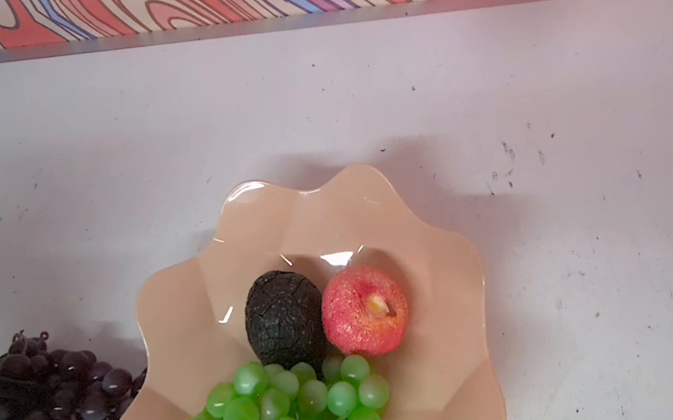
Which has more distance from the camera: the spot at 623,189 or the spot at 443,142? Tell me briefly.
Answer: Probably the spot at 443,142.
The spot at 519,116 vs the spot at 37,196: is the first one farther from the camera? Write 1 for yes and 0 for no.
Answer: 0
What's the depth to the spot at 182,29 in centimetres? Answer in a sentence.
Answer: The depth is 59.4cm.
